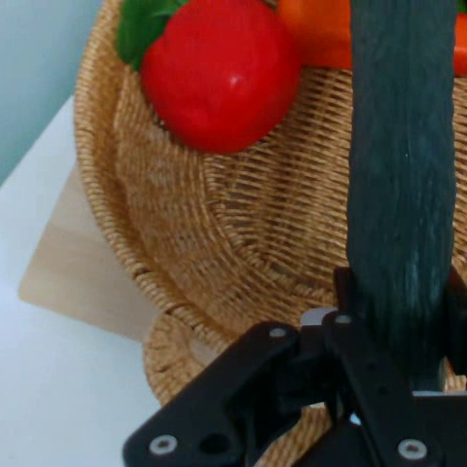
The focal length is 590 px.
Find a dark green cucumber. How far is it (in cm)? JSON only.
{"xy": [403, 176], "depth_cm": 16.4}
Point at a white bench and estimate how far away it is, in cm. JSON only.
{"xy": [49, 389], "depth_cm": 30.8}
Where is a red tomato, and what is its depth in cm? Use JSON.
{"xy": [222, 71], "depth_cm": 29.3}
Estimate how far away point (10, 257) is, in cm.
32.6
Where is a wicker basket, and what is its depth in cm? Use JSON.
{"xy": [232, 244], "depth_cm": 31.8}
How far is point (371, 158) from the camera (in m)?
0.168
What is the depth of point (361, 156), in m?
0.171
